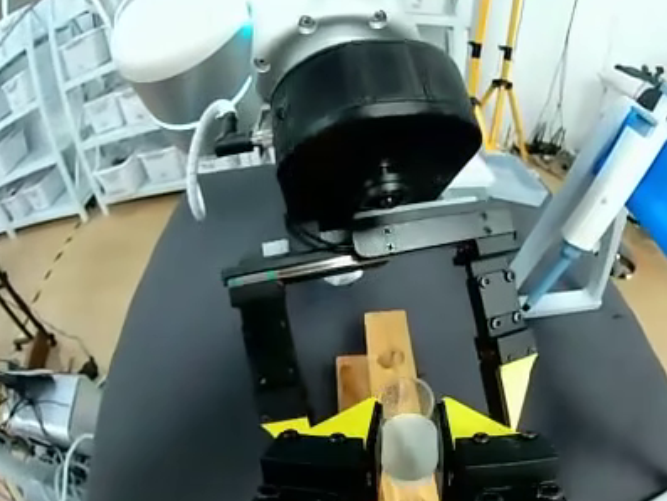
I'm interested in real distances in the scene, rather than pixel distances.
- point (580, 239) distance from point (251, 399): 33.7cm.
- point (580, 239) compared to point (249, 464), nearer: Point (580, 239).
- est. distance point (588, 73) to point (661, 473): 271.8cm.
- point (346, 108) depth (from camera): 8.5cm.
- point (331, 89) z distance from camera: 8.7cm.
